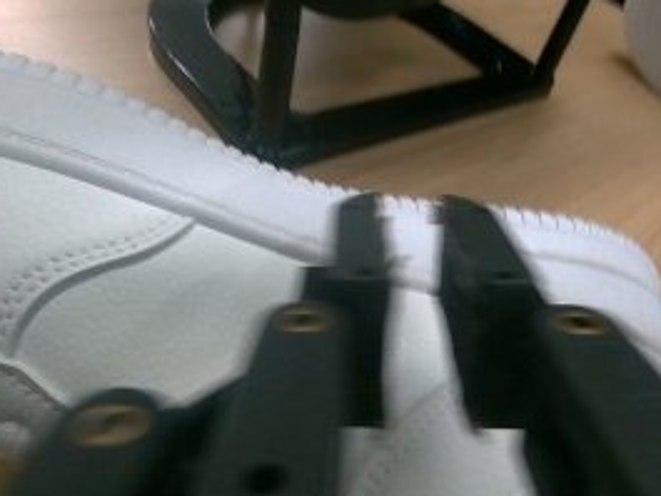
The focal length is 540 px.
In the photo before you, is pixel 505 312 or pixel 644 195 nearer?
pixel 505 312

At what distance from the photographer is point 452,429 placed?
97mm

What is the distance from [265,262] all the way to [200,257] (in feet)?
0.04

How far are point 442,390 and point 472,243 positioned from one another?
3.0 centimetres

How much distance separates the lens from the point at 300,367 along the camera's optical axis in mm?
65

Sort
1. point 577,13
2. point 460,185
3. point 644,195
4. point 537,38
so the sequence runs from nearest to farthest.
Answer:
point 460,185 < point 644,195 < point 577,13 < point 537,38

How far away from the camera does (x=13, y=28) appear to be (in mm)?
332

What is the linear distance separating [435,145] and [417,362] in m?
0.25

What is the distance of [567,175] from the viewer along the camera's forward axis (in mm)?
339

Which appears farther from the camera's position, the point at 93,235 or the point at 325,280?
the point at 93,235

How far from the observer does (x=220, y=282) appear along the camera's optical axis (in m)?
0.10

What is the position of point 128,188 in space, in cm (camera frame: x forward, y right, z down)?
(10.6, -3.8, -1.1)

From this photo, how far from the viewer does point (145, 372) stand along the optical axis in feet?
0.32

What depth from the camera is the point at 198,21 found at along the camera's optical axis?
14.09 inches

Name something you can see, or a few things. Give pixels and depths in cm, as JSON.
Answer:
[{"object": "white shoe", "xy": [96, 243], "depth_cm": 10.1}]

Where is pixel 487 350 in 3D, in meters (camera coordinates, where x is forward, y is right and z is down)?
(0.081, 0.024, 0.016)

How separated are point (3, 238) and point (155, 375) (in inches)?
1.40

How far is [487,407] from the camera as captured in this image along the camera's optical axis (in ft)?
0.28
